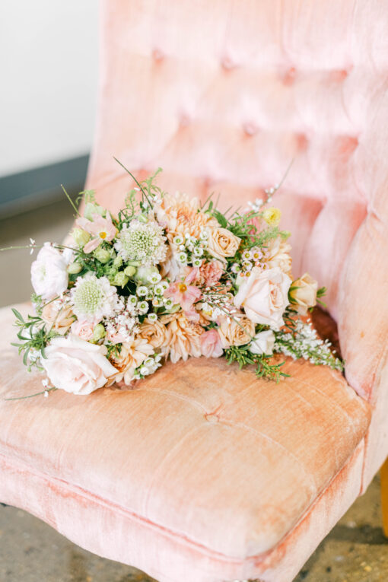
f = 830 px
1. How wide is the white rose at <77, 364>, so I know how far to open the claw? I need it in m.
0.076m
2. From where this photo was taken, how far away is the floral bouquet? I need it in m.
0.951m
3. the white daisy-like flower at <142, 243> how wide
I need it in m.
0.055m
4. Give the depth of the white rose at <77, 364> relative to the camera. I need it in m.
0.917m
